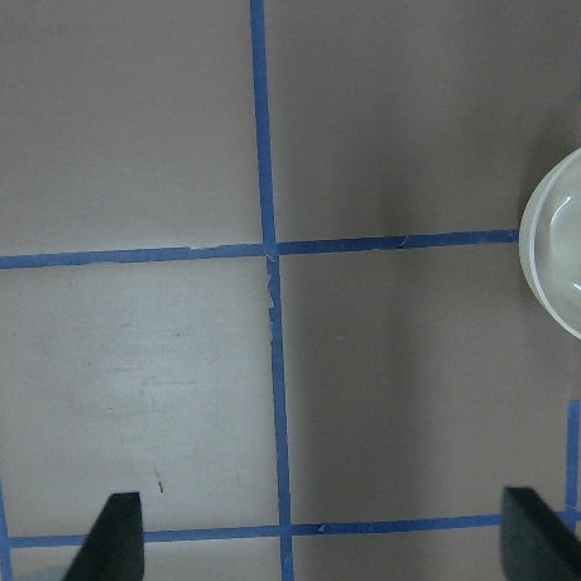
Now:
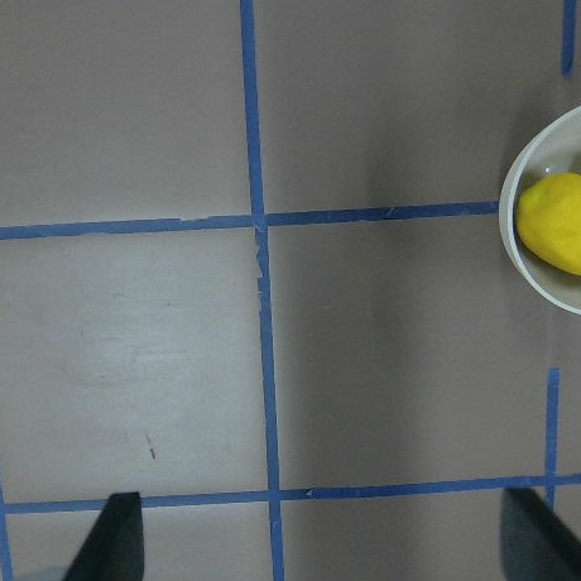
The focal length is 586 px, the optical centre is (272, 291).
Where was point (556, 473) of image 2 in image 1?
[577, 508]
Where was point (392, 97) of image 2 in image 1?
[407, 124]
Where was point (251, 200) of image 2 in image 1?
[263, 228]
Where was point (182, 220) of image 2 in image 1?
[192, 249]
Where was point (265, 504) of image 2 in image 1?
[276, 540]
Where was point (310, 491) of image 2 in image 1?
[322, 527]
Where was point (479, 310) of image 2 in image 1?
[497, 340]
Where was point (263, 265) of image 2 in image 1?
[274, 295]
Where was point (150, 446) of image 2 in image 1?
[159, 479]
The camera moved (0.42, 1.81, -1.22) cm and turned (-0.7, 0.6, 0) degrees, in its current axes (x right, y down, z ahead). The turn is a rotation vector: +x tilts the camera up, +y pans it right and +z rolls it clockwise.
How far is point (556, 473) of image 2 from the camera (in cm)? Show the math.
In image 1: (577, 508)
Lens distortion: small
With the camera's turn undone = (577, 508) rotated by (0.7, -0.6, 0) degrees = (568, 499)
Disparity in y = 499 - 473 = 26 px
Pixels from centre = 499 - 291 = 208 px
Depth = (focal length × move down - pixels from centre × move ahead) / disparity = (586 × 1.81 - 208 × (-1.22)) / 26 = (1060.66 - (-253.76)) / 26 = 1314.42 / 26 = 50.6 cm
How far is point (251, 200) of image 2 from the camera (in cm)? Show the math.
In image 1: (263, 228)
Lens distortion: small
With the camera's turn undone = (263, 228) rotated by (0.7, -0.6, 0) degrees = (257, 221)
Disparity in y = 221 - 200 = 21 px
Pixels from centre = 221 - 291 = -70 px
Depth = (focal length × move down - pixels from centre × move ahead) / disparity = (586 × 1.81 - (-70) × (-1.22)) / 21 = (1060.66 - 85.4) / 21 = 975.26 / 21 = 46.4 cm
